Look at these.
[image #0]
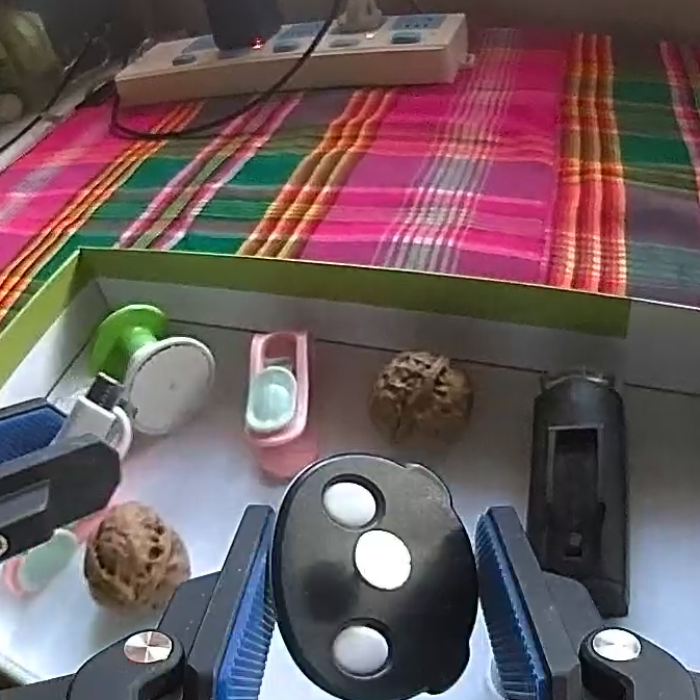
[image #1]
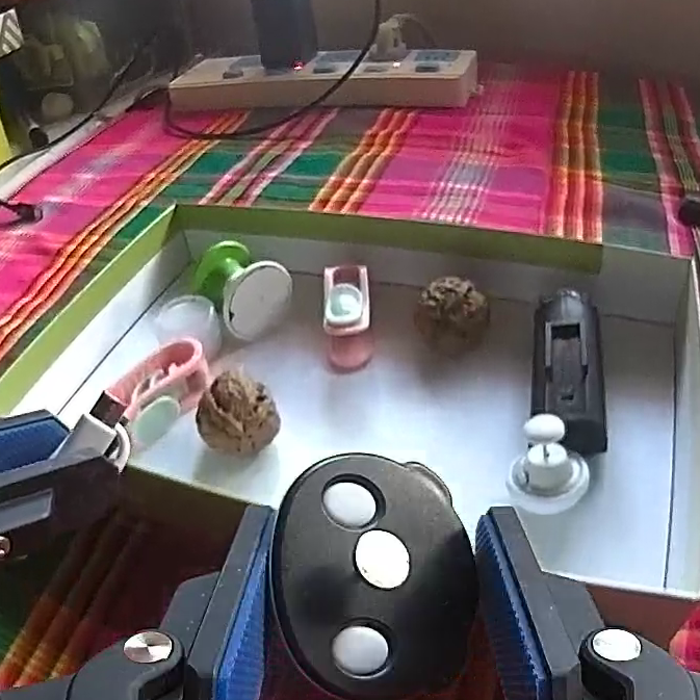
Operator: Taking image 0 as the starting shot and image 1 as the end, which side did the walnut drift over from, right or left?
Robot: right
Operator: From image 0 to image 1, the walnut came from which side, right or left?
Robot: right
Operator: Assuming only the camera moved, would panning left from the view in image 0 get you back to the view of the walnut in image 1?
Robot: no
